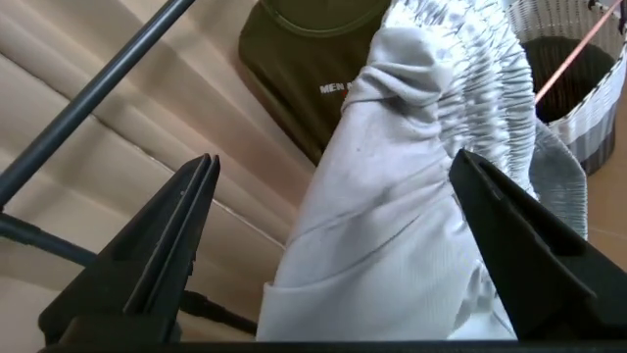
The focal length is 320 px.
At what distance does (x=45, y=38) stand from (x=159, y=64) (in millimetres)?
171

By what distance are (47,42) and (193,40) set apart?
23.7cm

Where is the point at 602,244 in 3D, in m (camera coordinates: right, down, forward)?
(0.884, 0.199, 0.950)

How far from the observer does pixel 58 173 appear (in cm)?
57.7

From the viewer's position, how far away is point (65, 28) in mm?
518

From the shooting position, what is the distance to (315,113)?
87.5cm

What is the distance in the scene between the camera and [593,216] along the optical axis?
1.00 meters

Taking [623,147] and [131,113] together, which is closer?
[131,113]

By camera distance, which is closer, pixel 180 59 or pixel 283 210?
pixel 180 59

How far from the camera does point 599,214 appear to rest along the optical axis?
1.00 metres

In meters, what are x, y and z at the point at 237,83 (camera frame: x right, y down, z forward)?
(-0.159, -0.212, 0.718)

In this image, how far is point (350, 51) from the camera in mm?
676

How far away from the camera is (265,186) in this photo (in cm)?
81.8

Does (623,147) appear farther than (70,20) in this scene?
Yes

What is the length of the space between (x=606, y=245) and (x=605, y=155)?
0.958ft

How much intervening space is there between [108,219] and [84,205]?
0.161ft

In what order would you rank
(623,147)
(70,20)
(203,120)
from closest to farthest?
1. (70,20)
2. (203,120)
3. (623,147)

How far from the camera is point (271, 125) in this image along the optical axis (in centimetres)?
79.6

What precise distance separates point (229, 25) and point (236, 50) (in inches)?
2.05

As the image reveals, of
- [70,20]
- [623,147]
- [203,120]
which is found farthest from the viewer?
[623,147]

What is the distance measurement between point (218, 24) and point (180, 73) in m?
0.13

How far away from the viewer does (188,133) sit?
2.210 ft

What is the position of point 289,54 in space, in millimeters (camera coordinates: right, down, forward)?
(-45, -292, 753)
